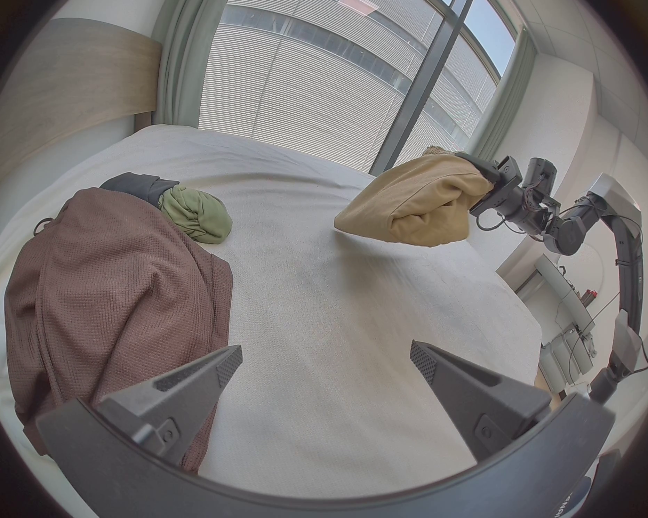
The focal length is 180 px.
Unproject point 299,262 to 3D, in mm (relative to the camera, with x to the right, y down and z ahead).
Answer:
(-39, 5, 287)

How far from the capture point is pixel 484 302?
0.433 m

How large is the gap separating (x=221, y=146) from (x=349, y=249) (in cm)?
66.6

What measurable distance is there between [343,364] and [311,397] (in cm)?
5.4

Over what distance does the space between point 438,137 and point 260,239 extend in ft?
5.852

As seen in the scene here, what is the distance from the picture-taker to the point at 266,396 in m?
0.138

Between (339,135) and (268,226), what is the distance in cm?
117.8

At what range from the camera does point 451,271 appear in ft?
1.608

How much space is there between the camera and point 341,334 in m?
0.220

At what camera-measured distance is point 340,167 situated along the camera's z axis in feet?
3.405

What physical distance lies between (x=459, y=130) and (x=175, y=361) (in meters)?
2.189

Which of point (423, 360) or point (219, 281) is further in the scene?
point (219, 281)

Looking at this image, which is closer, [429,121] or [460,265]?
[460,265]

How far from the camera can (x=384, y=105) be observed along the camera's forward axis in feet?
3.431

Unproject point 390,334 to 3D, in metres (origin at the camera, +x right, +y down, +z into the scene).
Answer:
(0.097, 0.111, 0.245)

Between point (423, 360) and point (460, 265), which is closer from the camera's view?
point (423, 360)

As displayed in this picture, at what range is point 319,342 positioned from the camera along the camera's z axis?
20.1 cm

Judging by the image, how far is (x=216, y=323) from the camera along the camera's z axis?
6.49 inches

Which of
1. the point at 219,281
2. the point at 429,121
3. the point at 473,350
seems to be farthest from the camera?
the point at 429,121

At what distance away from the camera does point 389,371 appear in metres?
0.200

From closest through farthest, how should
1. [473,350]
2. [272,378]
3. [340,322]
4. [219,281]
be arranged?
[272,378] → [219,281] → [340,322] → [473,350]

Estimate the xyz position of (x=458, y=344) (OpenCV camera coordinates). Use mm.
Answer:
(259, 165, 277)

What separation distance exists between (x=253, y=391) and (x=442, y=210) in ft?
0.859
